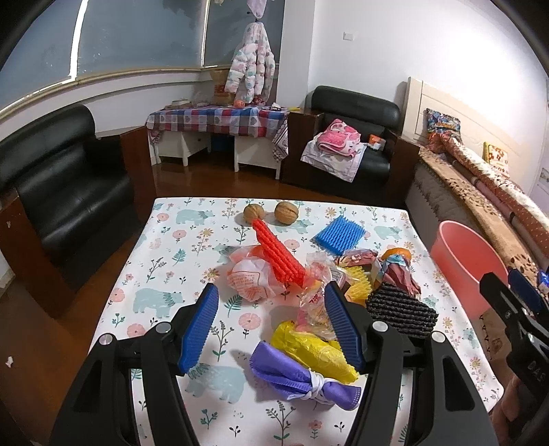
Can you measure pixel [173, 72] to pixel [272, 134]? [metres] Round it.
1.33 metres
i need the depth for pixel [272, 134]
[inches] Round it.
I'd say 54 inches.
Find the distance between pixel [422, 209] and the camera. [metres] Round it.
Looks like 1.04 metres.
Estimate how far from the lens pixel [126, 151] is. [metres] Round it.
The camera is 0.76 metres from pixel [126, 151].
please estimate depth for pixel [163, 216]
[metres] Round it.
I'd say 0.34 metres.
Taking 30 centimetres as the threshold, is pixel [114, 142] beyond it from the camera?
Yep.
